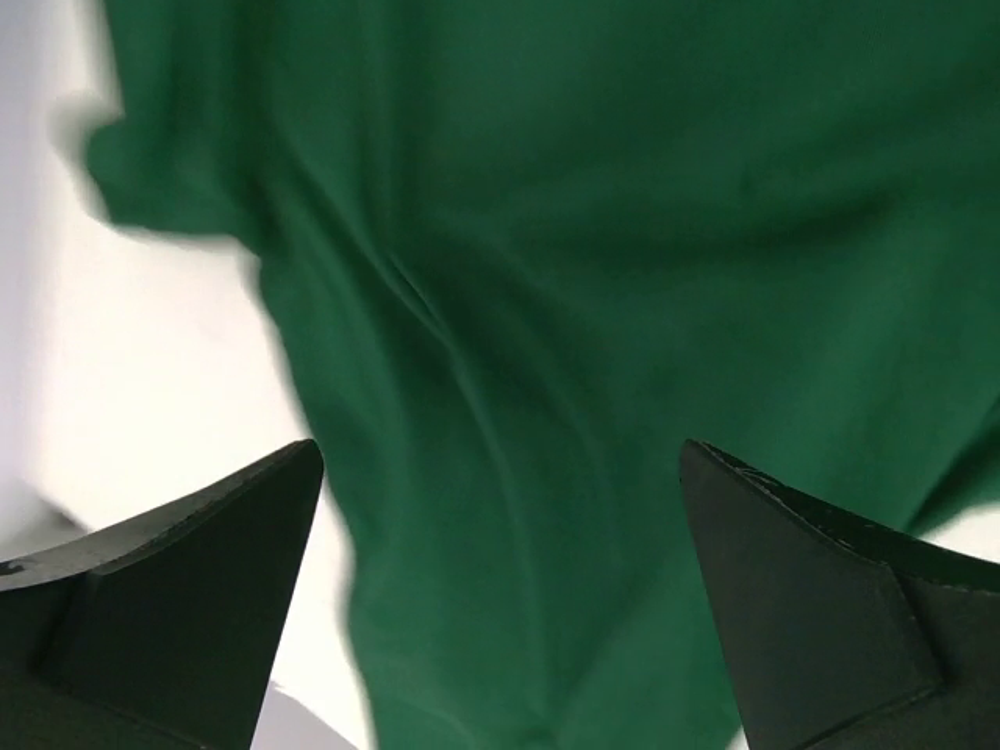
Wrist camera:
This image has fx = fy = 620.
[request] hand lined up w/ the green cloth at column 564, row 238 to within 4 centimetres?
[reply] yes
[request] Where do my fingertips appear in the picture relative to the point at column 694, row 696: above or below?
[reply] above
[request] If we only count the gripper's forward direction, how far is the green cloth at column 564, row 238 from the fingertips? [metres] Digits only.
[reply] 0.093
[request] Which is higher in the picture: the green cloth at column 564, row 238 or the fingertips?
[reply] the green cloth at column 564, row 238
